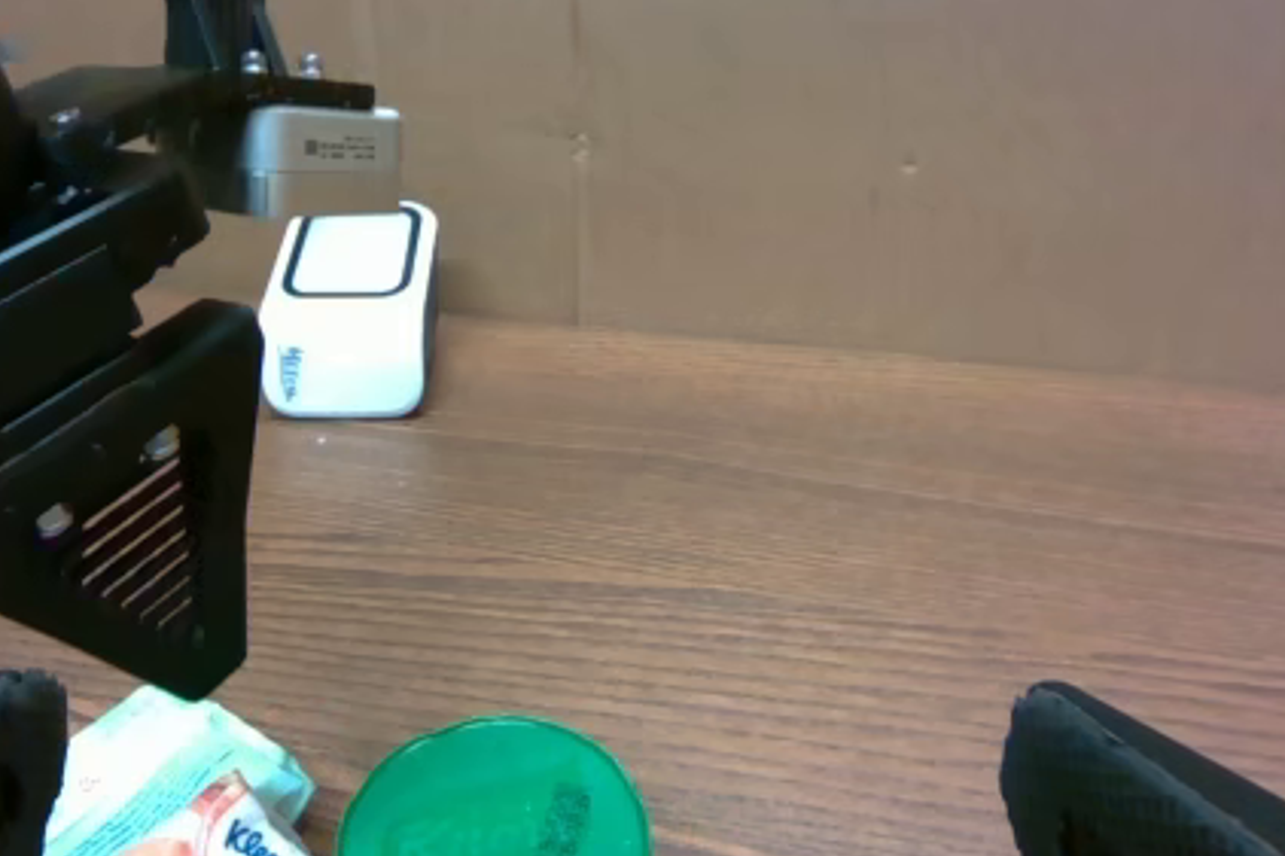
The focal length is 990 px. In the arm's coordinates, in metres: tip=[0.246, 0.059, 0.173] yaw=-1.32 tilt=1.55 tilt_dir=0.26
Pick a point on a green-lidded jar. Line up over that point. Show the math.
Green-lidded jar: at (494, 824)
Spot straight below the gripper: below the image
Gap right in the image ≈ -0.012 m
Gap up in the image ≈ 0.074 m
Image right, in the arm's axes = (cos(yaw), sin(yaw)) = (cos(-1.32), sin(-1.32)) = (0.248, -0.969)
Image up, in the arm's axes = (-sin(yaw), cos(yaw)) = (0.969, 0.248)
Move = gap right * image right + gap up * image up = -0.012 * (0.248, -0.969) + 0.074 * (0.969, 0.248) = (0.069, 0.030) m
Goal = tip + move = (0.246, 0.059) + (0.069, 0.030) = (0.315, 0.089) m
Length of the move = sqrt(0.069^2 + 0.030^2) = 0.075 m
Lined up to begin with (within 0.02 m)? 0.075 >= 0.02, so no
